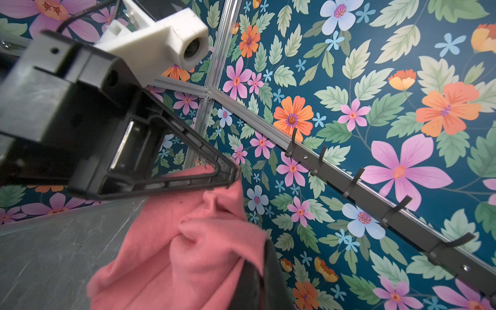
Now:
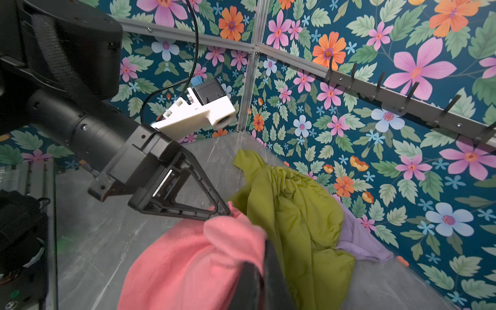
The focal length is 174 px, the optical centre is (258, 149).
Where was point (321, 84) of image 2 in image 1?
[282, 153]
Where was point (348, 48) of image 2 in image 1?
[316, 119]
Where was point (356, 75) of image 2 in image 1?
[324, 155]
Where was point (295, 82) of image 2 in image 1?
[252, 143]
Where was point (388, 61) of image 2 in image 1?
[365, 148]
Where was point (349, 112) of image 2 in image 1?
[315, 198]
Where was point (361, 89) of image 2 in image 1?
[332, 179]
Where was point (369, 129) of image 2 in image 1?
[339, 227]
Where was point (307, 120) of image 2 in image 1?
[263, 193]
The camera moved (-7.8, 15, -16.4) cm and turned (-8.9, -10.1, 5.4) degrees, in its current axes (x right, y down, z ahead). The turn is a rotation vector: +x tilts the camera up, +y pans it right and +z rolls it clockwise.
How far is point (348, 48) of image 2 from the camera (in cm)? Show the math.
In image 1: (316, 119)
Lens distortion: small, but non-square pixels can throw off triangulation
Depth by eye ≈ 54.4 cm
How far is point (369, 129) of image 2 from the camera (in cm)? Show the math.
In image 1: (339, 227)
Lens distortion: small, but non-square pixels can throw off triangulation
Depth by eye ≈ 55.6 cm
